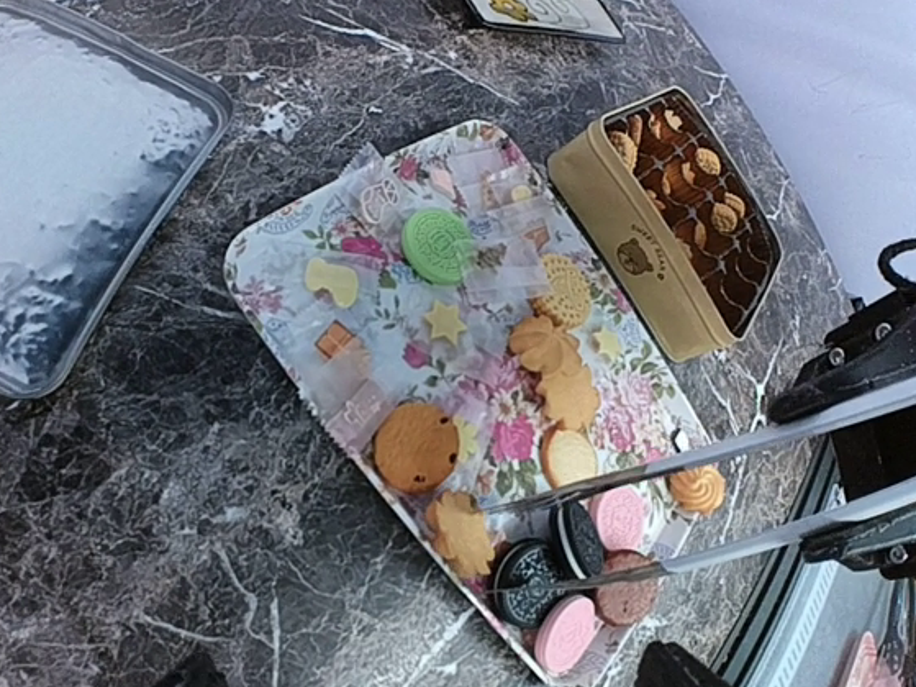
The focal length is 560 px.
What's the tan cookie @ (x=417, y=440)'s width, in mm? A rough figure will do. Answer in JSON.

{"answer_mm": 38}

The green cookie @ (x=435, y=236) is how far from the camera, in mm? A rough figure will do. Answer in JSON.

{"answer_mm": 291}

